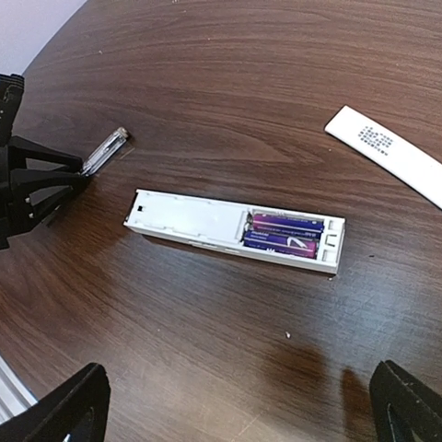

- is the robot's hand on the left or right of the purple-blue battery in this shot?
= left
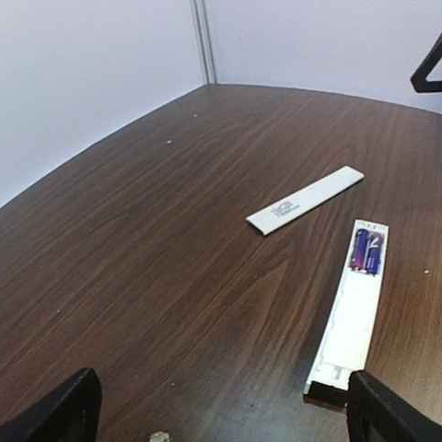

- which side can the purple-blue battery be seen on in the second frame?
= right
